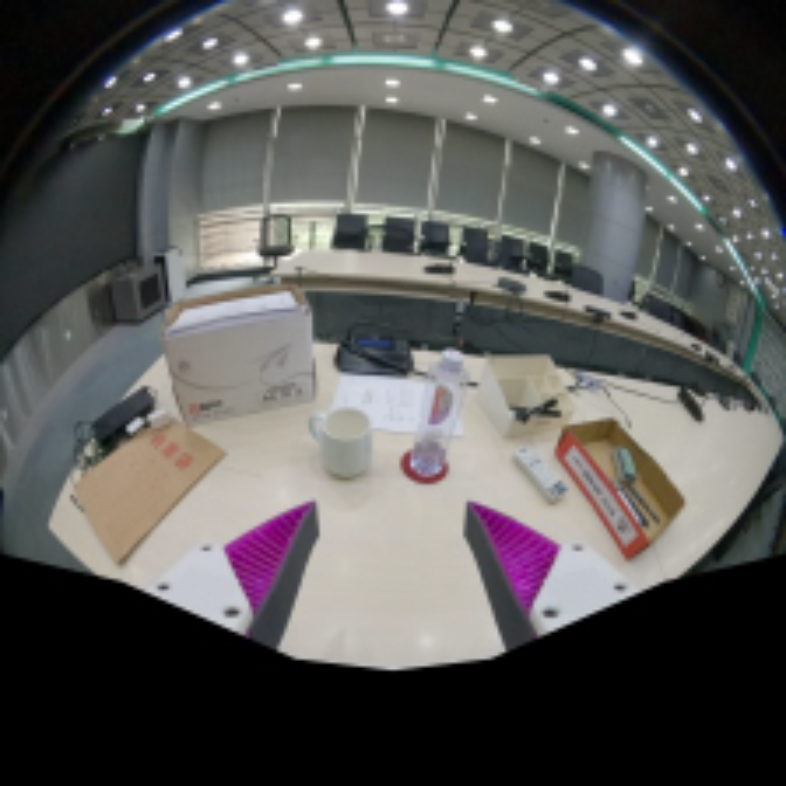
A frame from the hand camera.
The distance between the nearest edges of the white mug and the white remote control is 29.4 cm.
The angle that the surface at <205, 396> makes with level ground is 90°.
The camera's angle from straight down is 55°.
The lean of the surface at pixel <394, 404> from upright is 90°.
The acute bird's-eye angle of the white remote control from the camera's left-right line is 63°.
